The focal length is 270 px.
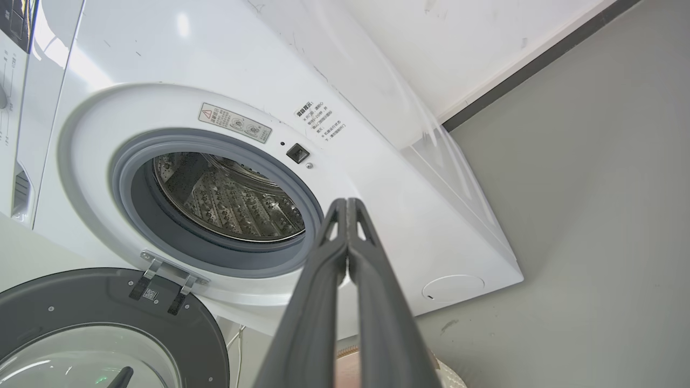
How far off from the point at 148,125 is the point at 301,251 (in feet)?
0.98

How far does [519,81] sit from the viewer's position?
0.79m

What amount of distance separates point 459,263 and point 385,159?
0.25 meters

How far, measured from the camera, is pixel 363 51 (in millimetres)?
499

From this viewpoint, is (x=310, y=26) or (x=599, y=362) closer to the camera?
(x=310, y=26)

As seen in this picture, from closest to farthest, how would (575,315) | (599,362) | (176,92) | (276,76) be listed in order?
(276,76) < (176,92) < (599,362) < (575,315)

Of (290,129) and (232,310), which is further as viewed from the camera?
(232,310)

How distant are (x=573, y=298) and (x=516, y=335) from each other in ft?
0.37

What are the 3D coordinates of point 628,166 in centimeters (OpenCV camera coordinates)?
(53.2, -4.6, 46.6)

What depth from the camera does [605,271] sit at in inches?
16.25

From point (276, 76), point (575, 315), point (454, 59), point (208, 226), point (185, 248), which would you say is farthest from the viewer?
point (454, 59)

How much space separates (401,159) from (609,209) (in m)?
0.44

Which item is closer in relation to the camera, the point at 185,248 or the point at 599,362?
the point at 599,362

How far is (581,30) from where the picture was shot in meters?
0.68

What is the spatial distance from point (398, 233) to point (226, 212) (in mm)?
552

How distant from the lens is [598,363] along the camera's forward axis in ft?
1.17

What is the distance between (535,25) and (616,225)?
575mm

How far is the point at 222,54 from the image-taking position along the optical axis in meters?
0.24

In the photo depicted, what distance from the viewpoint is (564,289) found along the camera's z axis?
0.44m

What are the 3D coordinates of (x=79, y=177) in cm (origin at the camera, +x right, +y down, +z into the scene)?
(-40.1, -2.1, 38.3)

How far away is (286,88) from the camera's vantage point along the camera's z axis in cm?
26.0

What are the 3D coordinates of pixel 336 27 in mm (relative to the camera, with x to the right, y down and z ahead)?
(-13, -271, 431)

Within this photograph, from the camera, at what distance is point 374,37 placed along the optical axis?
75.1cm
